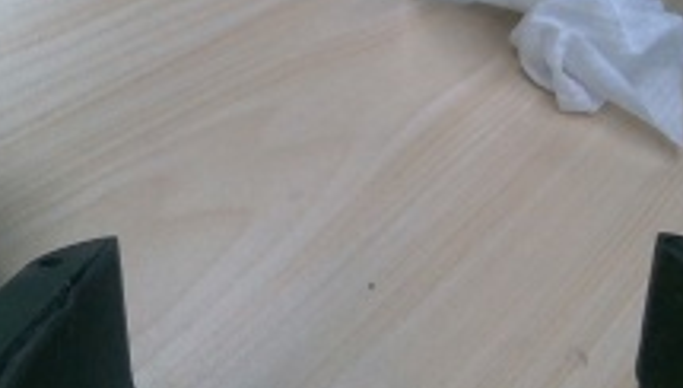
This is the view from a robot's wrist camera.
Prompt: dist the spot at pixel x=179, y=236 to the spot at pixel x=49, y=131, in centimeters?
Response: 4.7 centimeters

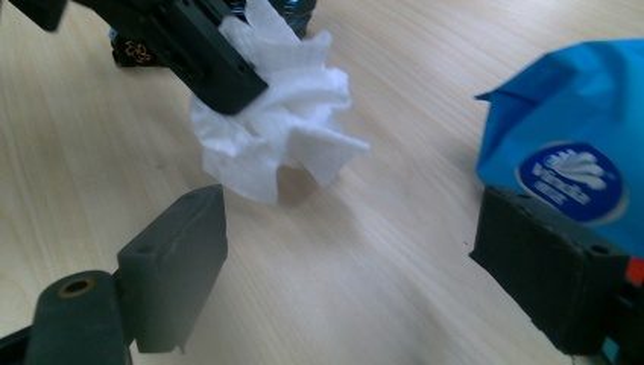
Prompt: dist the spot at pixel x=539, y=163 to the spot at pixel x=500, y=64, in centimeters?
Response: 12.4 centimeters

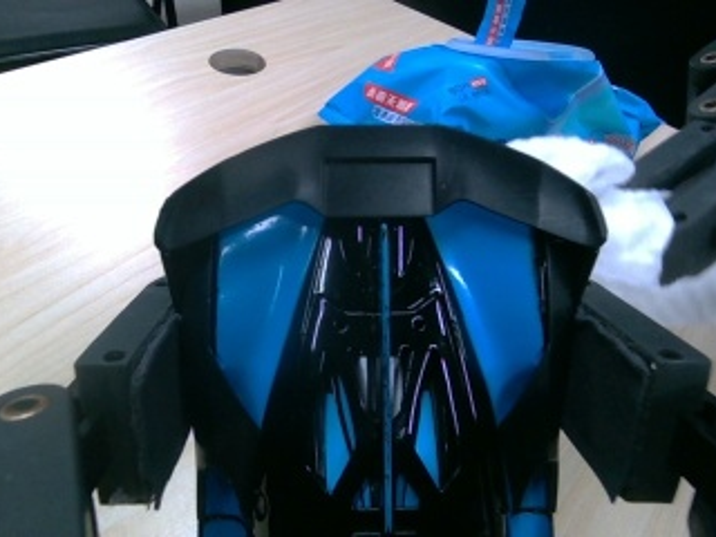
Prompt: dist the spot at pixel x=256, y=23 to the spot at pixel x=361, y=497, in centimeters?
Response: 50.2 centimeters

